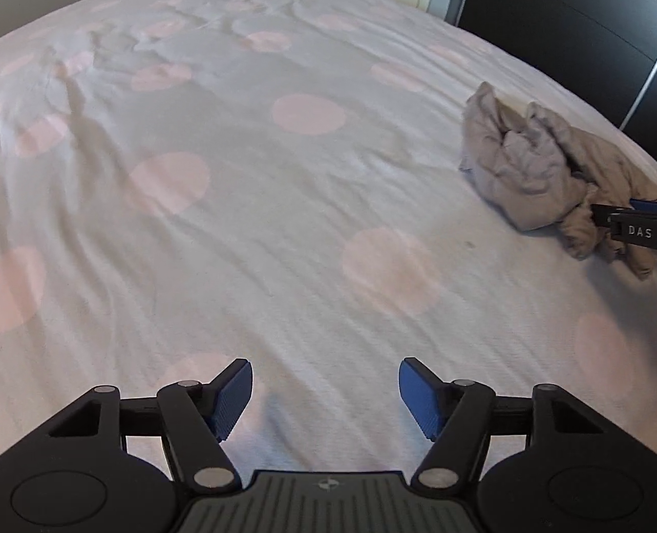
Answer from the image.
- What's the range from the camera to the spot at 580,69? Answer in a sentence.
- From the lens, the spot at 580,69 is about 109.9 centimeters away.
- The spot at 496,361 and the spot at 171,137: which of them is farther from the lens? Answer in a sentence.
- When the spot at 496,361 and the spot at 171,137 are compared by camera distance, the farther is the spot at 171,137.
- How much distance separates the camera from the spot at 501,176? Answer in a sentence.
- Along the camera's viewing axis, the spot at 501,176 is 29.1 centimeters out.
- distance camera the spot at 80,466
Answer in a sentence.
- Seen from the camera, the spot at 80,466 lies at a depth of 5.5 centimeters.
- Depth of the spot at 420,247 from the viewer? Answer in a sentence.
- The distance between the camera and the spot at 420,247 comes out to 26.5 centimeters.
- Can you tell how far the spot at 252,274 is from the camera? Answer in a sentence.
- The depth at the spot at 252,274 is 23.6 centimeters.
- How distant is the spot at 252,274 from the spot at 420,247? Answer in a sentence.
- The spot at 420,247 and the spot at 252,274 sit about 11.8 centimeters from each other.
